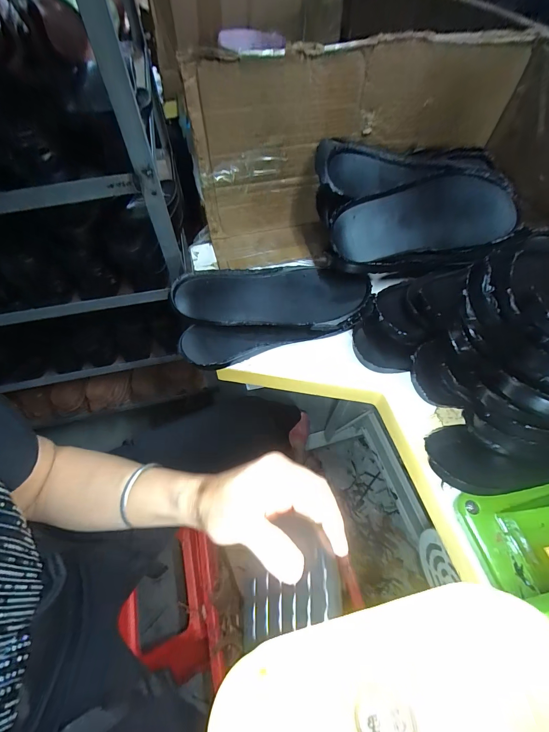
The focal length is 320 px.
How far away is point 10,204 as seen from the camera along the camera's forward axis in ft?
1.55

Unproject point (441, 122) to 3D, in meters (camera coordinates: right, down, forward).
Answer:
(0.275, -0.403, 0.521)

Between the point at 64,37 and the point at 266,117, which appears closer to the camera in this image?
the point at 266,117

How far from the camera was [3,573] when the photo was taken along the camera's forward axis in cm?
23.7

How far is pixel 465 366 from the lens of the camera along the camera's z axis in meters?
0.35

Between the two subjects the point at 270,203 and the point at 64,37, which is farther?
the point at 64,37

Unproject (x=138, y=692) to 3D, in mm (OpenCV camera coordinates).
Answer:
(-159, 381, 368)

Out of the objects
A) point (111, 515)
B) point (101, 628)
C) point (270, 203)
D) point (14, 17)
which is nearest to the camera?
point (111, 515)

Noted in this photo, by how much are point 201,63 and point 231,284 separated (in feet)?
0.94

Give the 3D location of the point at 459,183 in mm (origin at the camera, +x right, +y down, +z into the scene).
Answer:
(273, -270, 465)

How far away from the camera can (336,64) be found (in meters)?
0.43

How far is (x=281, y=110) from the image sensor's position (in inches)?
18.11

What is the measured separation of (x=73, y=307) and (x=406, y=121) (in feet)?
2.35

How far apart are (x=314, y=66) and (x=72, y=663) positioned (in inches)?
30.80

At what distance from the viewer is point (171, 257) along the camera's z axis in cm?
65.9

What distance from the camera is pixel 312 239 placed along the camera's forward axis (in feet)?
1.78

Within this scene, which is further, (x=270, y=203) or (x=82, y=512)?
(x=270, y=203)

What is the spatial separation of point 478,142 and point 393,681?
0.72 meters

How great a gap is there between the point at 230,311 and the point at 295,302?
98 millimetres

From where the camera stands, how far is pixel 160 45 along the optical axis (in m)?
1.09

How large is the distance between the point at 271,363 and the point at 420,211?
31.5 centimetres

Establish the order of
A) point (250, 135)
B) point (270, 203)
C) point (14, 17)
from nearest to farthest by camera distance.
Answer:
point (250, 135)
point (270, 203)
point (14, 17)

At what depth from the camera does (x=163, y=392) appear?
1.09 meters
